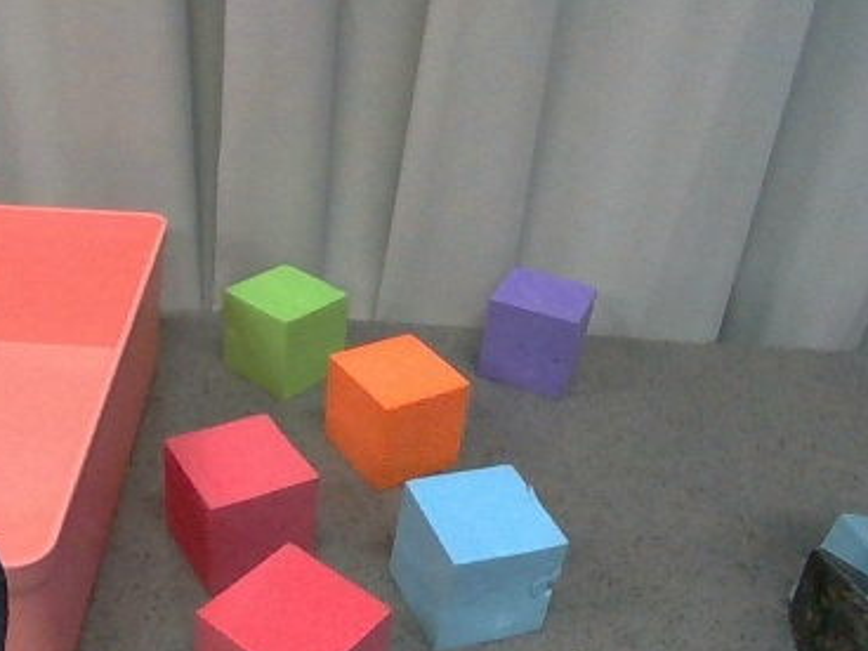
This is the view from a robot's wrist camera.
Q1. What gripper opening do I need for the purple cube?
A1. about 64 millimeters

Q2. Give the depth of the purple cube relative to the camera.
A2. about 628 millimeters

